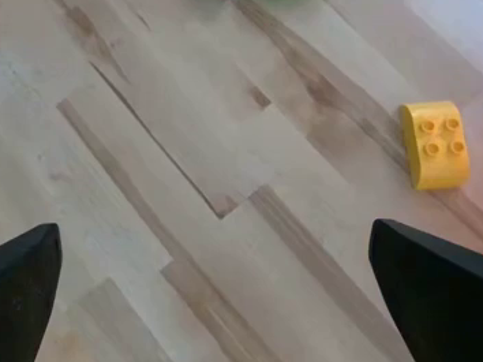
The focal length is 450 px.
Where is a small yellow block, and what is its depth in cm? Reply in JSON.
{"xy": [434, 137], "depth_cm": 29.9}
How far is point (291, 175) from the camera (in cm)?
32.5
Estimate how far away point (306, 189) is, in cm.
32.1
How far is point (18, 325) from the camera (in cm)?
8.4
